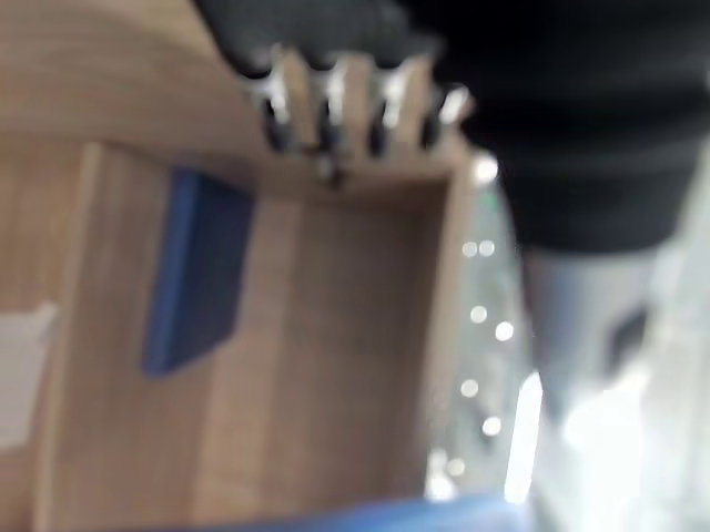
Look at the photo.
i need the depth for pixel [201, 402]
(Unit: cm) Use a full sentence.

In this image, the depth of pixel [201, 402] is roughly 53.8 cm.

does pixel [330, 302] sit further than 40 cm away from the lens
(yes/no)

yes

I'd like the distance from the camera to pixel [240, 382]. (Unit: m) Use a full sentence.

The depth of pixel [240, 382] is 0.563 m.

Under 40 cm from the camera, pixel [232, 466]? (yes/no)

no

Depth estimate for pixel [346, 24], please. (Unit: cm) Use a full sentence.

Pixel [346, 24] lies at roughly 7.5 cm from the camera.

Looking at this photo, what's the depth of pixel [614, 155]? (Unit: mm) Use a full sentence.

The camera sees pixel [614, 155] at a depth of 86 mm.

